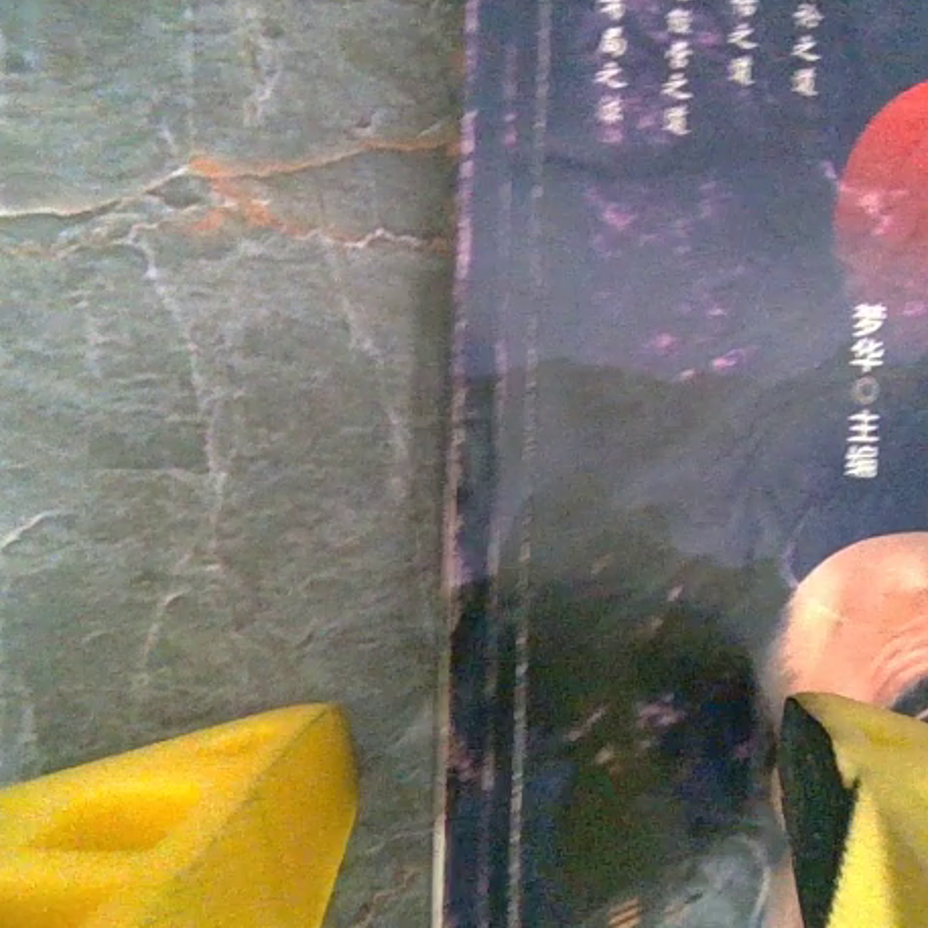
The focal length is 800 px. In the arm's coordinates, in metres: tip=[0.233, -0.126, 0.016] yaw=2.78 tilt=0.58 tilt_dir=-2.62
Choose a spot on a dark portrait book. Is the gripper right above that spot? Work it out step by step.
Dark portrait book: pixel (725, 360)
Spot straight below the gripper: (556, 732)
Gap right in the image ≈ 0.022 m
Gap up in the image ≈ 0.045 m
Image right, in the arm's axes = (cos(yaw), sin(yaw)) = (cos(2.78), sin(2.78)) = (-0.935, 0.354)
Image up, in the arm's axes = (-sin(yaw), cos(yaw)) = (-0.354, -0.935)
Move = gap right · image right + gap up · image up = 0.022 · (-0.935, 0.354) + 0.045 · (-0.354, -0.935) = (-0.037, -0.034) m
Target = tip + move = (0.233, -0.126) + (-0.037, -0.034) = (0.196, -0.160) m
Length of the move = √((-0.037)² + (-0.034)²) = 0.050 m
Lined up (within 0.02 m)? 0.050 ≥ 0.02, so no
